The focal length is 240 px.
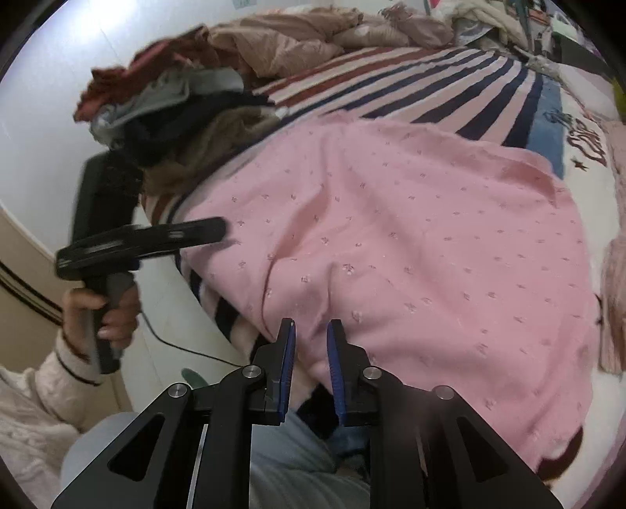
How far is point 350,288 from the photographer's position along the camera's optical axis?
0.456 ft

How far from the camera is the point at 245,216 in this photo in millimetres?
198

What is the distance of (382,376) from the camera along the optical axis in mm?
74

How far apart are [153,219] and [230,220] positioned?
0.941ft

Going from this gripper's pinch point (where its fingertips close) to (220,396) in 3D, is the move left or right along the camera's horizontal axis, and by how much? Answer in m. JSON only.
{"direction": "left", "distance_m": 0.028}

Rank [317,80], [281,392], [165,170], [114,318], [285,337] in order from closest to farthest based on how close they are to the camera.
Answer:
[281,392], [285,337], [114,318], [165,170], [317,80]

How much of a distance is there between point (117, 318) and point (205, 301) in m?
0.09

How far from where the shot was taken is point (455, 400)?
60 mm

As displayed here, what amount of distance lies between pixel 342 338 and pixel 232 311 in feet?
0.36

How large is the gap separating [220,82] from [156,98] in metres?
0.11

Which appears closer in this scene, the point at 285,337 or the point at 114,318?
the point at 285,337

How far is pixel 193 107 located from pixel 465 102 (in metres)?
0.45

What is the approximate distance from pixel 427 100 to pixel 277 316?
424 mm

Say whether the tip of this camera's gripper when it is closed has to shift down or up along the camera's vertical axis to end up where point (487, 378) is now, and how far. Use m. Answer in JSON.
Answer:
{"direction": "down", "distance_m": 0.026}

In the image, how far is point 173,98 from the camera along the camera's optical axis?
0.26m

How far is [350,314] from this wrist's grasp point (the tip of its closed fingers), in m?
0.03

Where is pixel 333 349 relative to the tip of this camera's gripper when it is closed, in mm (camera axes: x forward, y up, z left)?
(-33, 2, -10)

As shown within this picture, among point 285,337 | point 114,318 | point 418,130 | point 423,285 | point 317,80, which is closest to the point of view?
point 285,337

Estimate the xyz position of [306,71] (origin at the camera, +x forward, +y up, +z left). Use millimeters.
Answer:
(579, 610, 2)

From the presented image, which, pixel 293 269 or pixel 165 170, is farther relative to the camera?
pixel 165 170

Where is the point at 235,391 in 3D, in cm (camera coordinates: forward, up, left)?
(6.7, -4.0, 2.3)

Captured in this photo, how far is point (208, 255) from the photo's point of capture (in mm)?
178

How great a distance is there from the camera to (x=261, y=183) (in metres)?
0.22

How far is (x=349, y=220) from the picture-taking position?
0.18 metres

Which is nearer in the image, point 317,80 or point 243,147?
point 243,147

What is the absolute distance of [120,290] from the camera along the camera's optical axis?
0.16 m

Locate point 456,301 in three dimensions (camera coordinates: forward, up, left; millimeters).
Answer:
(125, -22, -90)
